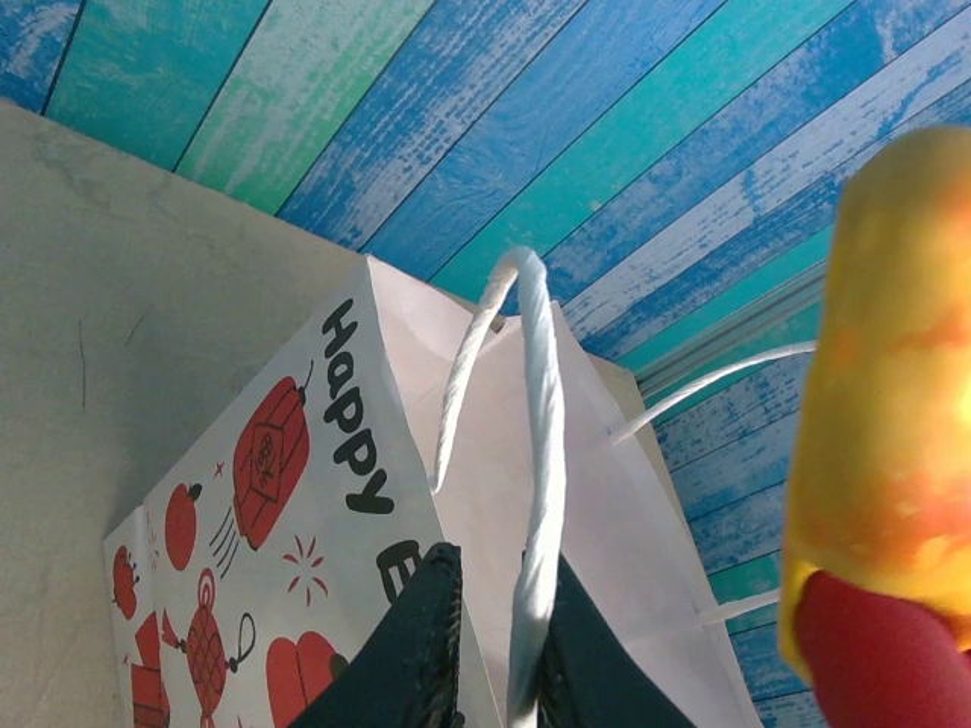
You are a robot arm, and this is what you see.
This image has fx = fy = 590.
fingertips to the bag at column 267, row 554, forward component along the gripper's pointing direction only? -> 7.4 cm
Which way is the bag, left or right of the gripper jaws? -> left
In the left-right direction, how far is the thin white loop handle at column 534, row 595 from the fingers? -> right: 0.5 cm
